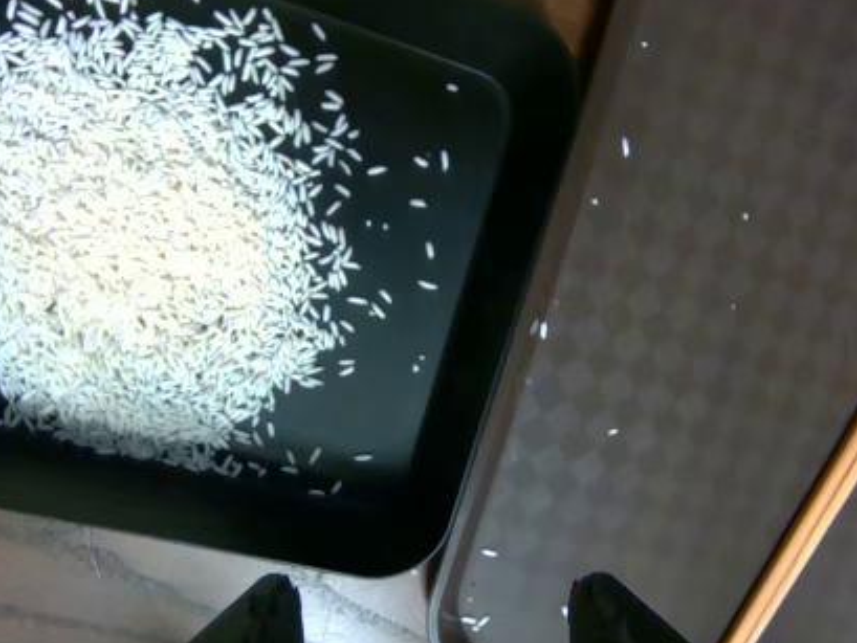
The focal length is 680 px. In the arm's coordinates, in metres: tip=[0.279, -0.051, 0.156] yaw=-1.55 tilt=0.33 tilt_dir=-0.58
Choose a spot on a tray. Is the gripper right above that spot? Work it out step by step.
Tray: at (428, 42)
Spot straight below the gripper: (344, 380)
Offset right in the picture ≈ 0.028 m
Offset up in the picture ≈ 0.117 m
Picture right, in the arm's axes = (cos(yaw), sin(yaw)) = (cos(-1.55), sin(-1.55)) = (0.021, -1.000)
Picture up, in the arm's axes = (-sin(yaw), cos(yaw)) = (1.000, 0.021)
Move = offset right × picture right + offset up × picture up = 0.028 × (0.021, -1.000) + 0.117 × (1.000, 0.021) = (0.118, -0.026) m
Target = tip + move = (0.279, -0.051) + (0.118, -0.026) = (0.397, -0.077) m
Length of the move = √(0.118² + (-0.026)²) = 0.121 m
Lined up (within 0.02 m)? 0.121 ≥ 0.02, so no
